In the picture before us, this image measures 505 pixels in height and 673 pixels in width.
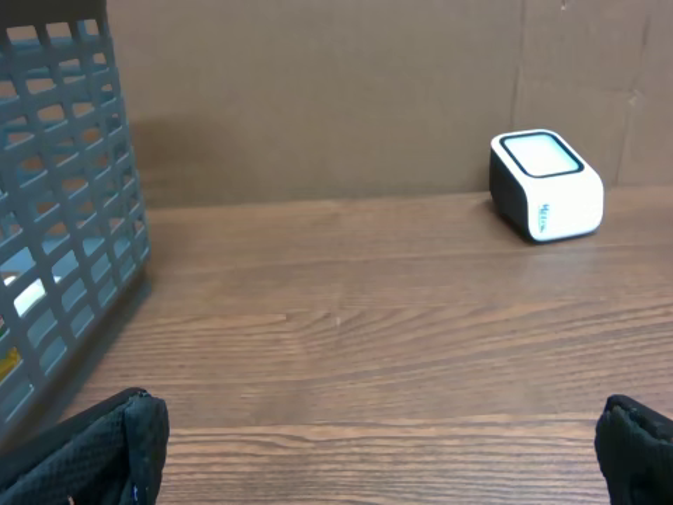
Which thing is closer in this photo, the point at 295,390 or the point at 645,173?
the point at 295,390

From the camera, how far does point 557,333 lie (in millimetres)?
348

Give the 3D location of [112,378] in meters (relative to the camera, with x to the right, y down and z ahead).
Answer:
(-0.170, 0.096, 0.362)

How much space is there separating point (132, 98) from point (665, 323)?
641 millimetres

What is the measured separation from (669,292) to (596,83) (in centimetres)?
28.7

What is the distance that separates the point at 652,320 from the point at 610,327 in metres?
0.04

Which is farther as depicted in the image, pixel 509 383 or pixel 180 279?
pixel 180 279

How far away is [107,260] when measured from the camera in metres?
0.38

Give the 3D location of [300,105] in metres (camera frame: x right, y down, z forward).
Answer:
(-0.044, -0.186, 0.586)

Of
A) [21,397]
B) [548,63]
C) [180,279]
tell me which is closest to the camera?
[21,397]

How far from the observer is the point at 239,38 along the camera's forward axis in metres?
0.56

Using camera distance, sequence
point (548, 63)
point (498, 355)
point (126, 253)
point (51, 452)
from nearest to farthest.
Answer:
point (51, 452), point (498, 355), point (126, 253), point (548, 63)

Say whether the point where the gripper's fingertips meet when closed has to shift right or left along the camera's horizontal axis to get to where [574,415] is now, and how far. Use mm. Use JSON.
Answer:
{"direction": "right", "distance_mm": 146}

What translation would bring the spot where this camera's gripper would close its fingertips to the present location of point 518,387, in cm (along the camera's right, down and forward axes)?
(11.9, 6.0, 21.2)

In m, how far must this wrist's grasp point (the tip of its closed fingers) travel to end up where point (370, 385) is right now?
0.24

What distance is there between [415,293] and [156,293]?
254 mm

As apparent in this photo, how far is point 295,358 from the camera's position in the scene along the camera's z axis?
1.179ft

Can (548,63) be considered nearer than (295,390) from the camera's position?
No

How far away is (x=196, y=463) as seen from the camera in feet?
0.94

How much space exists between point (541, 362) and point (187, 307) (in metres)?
0.31

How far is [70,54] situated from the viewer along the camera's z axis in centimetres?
32.3

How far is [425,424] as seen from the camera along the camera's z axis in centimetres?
29.0

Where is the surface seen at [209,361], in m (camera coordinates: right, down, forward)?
(-0.099, 0.085, 0.368)

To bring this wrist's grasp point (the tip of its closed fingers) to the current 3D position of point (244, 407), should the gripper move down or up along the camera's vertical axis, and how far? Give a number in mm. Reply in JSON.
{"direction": "down", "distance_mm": 74}

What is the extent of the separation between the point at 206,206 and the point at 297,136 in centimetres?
16.4

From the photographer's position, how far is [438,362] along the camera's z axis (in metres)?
0.34

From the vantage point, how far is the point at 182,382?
13.80 inches
